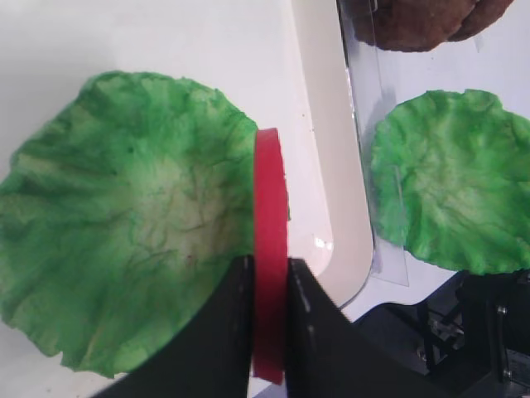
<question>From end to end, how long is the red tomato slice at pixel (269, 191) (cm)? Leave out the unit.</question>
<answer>7.0</answer>
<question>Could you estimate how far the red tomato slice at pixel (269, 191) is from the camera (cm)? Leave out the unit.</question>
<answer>10.6</answer>
